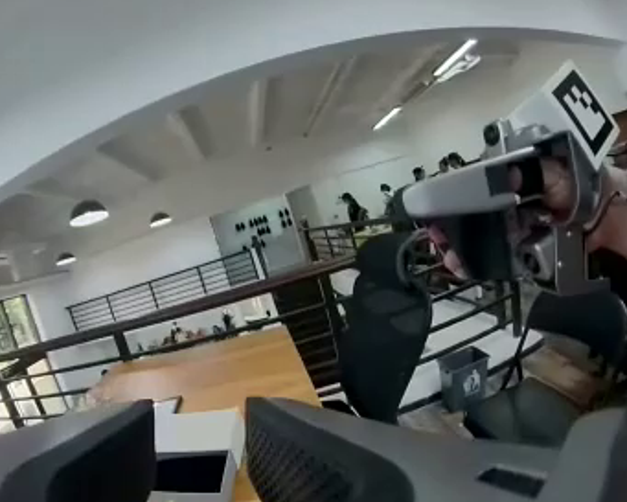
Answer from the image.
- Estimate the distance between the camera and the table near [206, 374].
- 97.5 cm.
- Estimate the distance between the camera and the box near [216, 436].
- 51.0 cm.
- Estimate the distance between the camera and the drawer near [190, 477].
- 42.4 cm.
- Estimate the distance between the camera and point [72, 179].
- 364.7 cm.
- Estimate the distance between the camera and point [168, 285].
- 652.3 cm.
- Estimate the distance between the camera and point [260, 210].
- 703.4 cm.
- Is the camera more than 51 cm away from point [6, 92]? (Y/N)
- Y.
